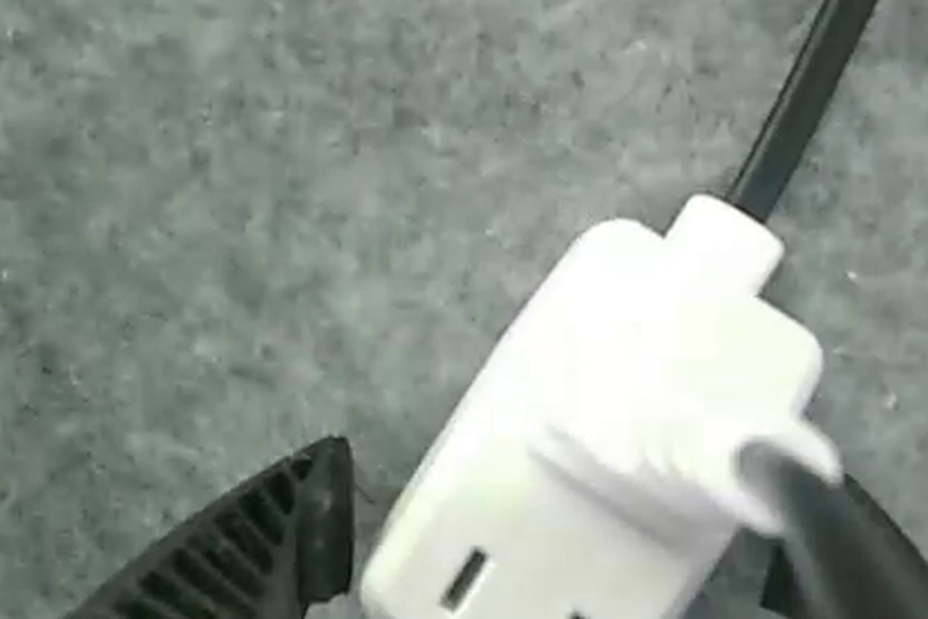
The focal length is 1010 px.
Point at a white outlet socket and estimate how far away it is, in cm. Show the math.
Position in the image: (598, 450)
Edge pixels: (485, 362), (729, 544)
Size in the image = √((729 - 485)² + (544 - 362)²) = 304 px
Real size ≈ 3.5 cm
Distance = focal length · real size / size in the image = 1010 · 3.5 / 304 = 11.6 cm
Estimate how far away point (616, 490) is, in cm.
11.5
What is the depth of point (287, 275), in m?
0.134
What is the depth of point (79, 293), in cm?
13.7
